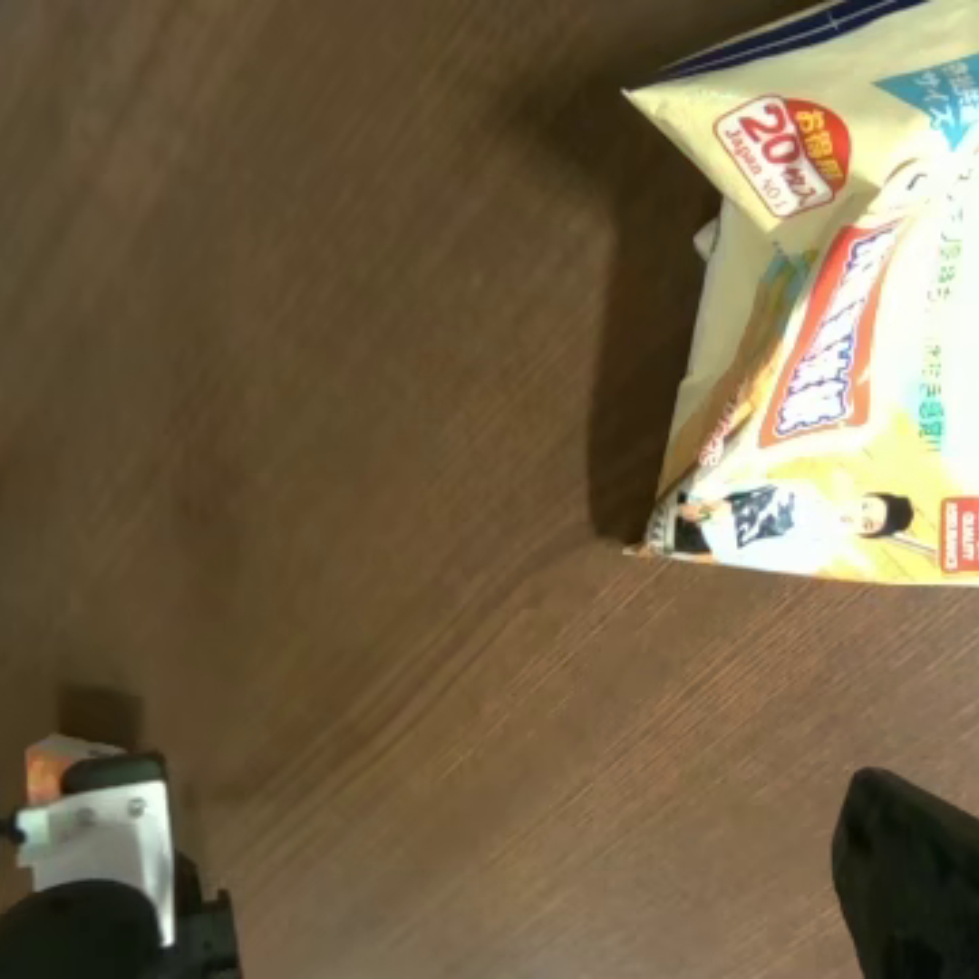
Q: Move the end effector until it points at the snack bag located at (863, 121) — how far in each direction, sideways and vertical? I need it in centimeters. Roughly is fine. Write numbers in words.
A: right by twelve centimetres / up by six centimetres
Q: How far is the snack bag located at (863, 121) beyond where the jaws currently end, along the gripper axis? I need it in centimeters. Roughly is fine. Write numbers in words.
A: nineteen centimetres
